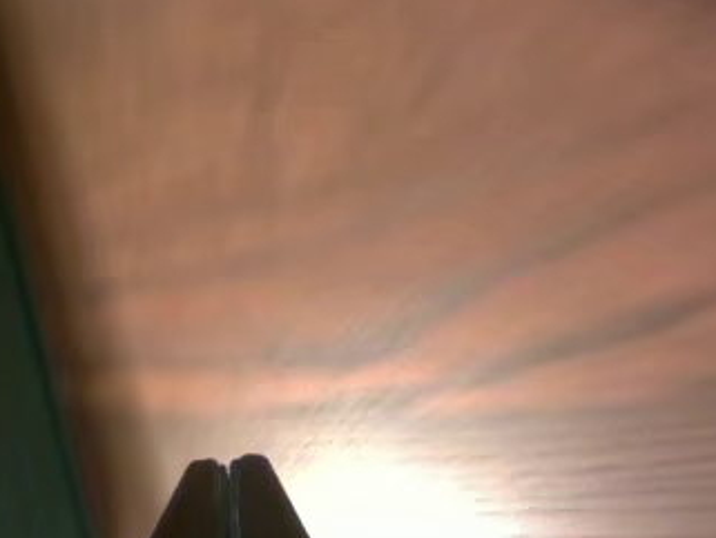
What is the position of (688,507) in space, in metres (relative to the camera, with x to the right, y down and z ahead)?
(0.073, 0.054, 0.182)

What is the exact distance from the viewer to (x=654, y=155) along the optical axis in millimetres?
175

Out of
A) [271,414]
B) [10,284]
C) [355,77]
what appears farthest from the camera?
[10,284]

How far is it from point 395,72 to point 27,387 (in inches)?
6.49

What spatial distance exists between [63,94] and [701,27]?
0.608ft

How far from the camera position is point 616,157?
0.18m

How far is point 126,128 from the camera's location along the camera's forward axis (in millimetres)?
227

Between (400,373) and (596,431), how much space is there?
49mm

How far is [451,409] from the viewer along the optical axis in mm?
200

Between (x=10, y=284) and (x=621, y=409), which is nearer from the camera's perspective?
(x=621, y=409)

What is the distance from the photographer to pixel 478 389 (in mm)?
196

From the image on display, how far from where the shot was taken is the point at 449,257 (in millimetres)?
194

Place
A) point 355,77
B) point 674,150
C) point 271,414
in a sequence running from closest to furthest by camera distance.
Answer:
point 674,150 < point 355,77 < point 271,414

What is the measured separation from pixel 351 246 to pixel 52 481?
13.8cm

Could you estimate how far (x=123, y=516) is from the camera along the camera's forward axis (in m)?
0.25

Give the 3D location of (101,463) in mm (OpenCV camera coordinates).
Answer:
(-92, 70, 250)

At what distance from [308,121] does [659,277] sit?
3.73 inches

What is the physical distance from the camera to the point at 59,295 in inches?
9.73

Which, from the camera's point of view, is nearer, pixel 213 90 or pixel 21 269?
pixel 213 90

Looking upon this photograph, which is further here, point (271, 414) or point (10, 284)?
point (10, 284)

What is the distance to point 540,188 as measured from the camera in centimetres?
18.4

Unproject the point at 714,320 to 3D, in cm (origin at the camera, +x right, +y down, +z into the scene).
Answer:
(7.6, 1.1, 17.5)

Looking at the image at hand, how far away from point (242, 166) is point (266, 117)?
0.054 ft
